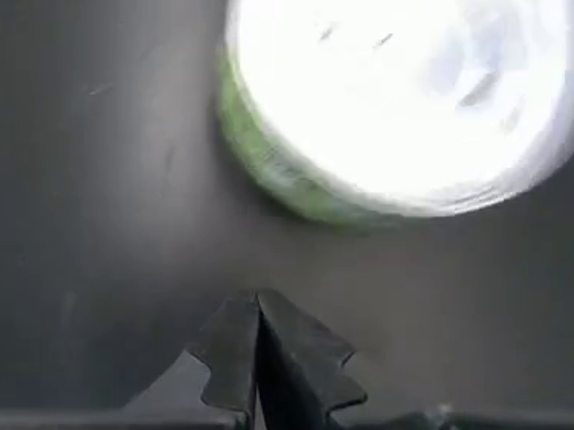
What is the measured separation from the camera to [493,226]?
16.3cm

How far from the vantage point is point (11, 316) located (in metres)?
0.12

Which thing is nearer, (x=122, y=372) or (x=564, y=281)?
(x=122, y=372)

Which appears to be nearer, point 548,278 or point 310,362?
point 310,362

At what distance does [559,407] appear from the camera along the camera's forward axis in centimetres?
15.9

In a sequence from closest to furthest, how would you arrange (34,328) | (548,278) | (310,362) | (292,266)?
(310,362)
(34,328)
(292,266)
(548,278)

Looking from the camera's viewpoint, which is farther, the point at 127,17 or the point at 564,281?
the point at 564,281

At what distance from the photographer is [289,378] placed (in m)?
0.07

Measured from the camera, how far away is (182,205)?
13.8 cm

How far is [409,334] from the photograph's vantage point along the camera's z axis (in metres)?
0.15

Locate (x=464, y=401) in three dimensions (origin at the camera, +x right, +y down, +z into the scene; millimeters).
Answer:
(51, 55, 152)

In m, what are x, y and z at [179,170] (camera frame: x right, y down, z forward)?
(-0.031, -0.013, 0.139)

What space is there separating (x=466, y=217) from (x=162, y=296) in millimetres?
96

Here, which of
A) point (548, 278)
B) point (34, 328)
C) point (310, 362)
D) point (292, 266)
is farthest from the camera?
point (548, 278)

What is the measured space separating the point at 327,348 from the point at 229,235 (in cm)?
7.1

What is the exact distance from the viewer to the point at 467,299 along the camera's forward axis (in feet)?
0.51

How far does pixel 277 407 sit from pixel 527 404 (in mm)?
107

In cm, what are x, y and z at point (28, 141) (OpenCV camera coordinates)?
(-7.2, -2.1, 12.9)

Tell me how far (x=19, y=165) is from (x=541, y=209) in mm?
159

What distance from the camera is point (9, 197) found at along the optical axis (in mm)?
125

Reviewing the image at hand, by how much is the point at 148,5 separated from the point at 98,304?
0.09 meters

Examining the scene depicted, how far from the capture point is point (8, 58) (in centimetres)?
13.1

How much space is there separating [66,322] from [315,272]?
71 millimetres
